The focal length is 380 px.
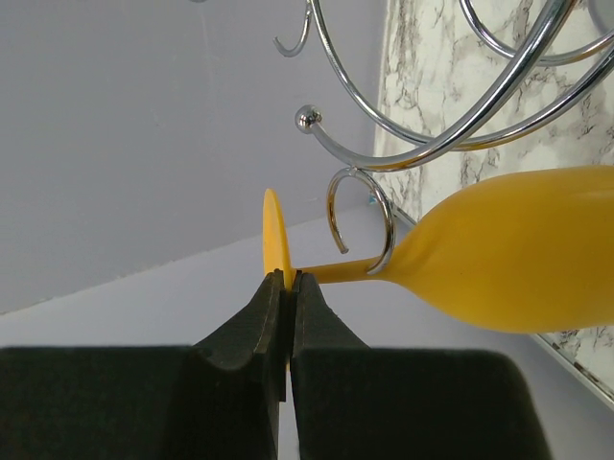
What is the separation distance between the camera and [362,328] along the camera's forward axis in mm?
474

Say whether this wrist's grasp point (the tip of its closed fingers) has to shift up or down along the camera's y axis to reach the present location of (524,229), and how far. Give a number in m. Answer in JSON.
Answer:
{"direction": "up", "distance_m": 0.021}

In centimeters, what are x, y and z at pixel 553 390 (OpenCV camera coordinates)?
(26.3, 16.9, 40.3)

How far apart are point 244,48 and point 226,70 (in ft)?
0.11

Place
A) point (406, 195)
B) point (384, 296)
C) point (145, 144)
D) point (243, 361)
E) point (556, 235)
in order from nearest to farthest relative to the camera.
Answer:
point (243, 361), point (556, 235), point (145, 144), point (384, 296), point (406, 195)

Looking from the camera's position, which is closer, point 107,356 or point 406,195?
point 107,356

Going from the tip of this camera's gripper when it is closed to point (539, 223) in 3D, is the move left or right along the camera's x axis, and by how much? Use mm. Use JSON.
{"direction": "right", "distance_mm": 96}

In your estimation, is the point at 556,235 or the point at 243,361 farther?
the point at 556,235

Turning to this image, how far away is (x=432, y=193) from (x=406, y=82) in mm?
149

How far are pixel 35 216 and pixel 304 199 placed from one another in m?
0.37

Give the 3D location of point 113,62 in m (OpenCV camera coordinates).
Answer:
(-0.212, -0.185, 0.401)

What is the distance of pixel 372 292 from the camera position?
52.2 centimetres

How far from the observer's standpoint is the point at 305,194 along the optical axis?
0.62 meters

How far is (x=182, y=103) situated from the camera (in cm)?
45.6

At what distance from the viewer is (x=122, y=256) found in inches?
20.95

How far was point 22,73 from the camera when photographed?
1.222 ft

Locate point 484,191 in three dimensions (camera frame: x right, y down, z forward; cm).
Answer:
(7.6, -1.9, 16.3)

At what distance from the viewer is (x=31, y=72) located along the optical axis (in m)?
0.38

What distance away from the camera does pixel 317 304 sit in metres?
0.11

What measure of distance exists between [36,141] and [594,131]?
543 millimetres

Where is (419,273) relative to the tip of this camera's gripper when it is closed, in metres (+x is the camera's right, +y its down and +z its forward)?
(0.053, -0.002, 0.011)

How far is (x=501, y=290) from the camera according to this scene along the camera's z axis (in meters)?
0.15

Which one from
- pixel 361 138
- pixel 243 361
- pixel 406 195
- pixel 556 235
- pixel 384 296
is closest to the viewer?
pixel 243 361

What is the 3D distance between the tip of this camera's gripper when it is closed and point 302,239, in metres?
0.47

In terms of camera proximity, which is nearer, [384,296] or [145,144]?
[145,144]

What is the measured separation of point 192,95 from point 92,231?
0.729 feet

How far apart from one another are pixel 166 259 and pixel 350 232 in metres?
0.29
